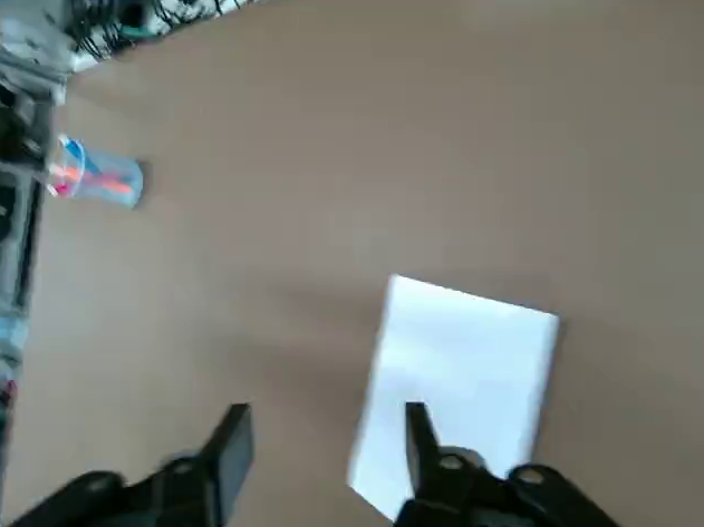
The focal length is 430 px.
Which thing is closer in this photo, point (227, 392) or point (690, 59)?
point (690, 59)

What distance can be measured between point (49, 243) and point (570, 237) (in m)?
1.041

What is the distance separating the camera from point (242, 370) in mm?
530

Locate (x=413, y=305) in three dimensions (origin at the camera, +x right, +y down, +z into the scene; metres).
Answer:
(0.056, 0.039, 0.398)

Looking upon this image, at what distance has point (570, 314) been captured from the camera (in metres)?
0.322

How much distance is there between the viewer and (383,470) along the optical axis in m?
0.396

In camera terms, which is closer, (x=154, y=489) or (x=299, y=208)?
(x=154, y=489)

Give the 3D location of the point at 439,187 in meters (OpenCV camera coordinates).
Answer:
(0.081, -0.070, 0.401)

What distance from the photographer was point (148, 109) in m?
0.749

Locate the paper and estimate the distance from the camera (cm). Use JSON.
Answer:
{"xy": [465, 364], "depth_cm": 36.0}

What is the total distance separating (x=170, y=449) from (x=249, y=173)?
401mm

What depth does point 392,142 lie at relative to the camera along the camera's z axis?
0.435m

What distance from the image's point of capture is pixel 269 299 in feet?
1.693

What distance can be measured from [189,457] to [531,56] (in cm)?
38.7

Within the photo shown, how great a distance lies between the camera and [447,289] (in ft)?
1.252

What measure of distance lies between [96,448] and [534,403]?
0.735 m

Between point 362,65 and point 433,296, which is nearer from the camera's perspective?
point 433,296

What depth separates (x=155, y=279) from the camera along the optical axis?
67.8 centimetres
